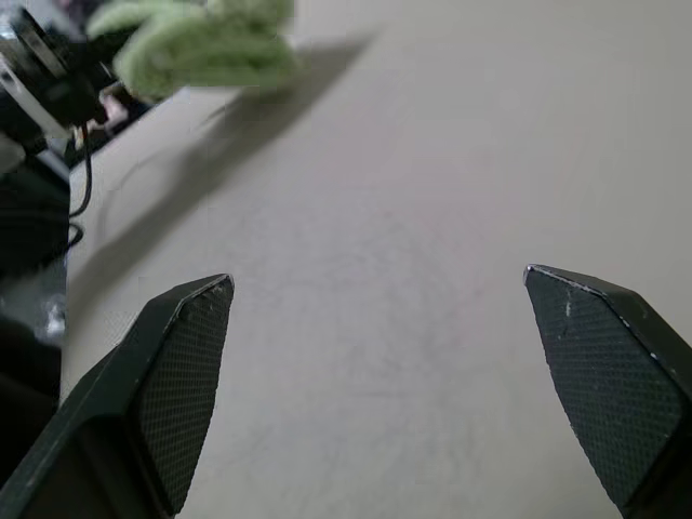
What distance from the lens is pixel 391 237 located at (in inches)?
8.56

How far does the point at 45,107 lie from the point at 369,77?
0.243 meters

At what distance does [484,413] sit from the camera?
0.143 meters

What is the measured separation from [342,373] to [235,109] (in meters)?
0.334

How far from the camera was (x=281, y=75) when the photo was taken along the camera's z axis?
364 mm

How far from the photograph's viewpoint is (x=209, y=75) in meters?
0.332

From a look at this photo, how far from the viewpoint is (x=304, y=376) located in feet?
0.623

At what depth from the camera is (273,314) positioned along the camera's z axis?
0.223 metres

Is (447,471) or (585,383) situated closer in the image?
(585,383)

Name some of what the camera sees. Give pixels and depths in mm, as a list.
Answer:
- towel (204, 42): 313 mm

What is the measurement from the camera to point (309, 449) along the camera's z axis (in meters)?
0.168

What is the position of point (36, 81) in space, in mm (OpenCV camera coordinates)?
(-216, -124, 294)

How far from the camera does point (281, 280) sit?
0.236 m

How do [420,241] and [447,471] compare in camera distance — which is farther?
[420,241]

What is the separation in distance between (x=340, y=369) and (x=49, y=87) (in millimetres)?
293

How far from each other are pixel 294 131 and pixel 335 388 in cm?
23.0

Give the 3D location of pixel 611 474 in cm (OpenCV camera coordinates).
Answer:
(4.5, 3.6, 7.1)

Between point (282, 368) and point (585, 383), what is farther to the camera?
point (282, 368)
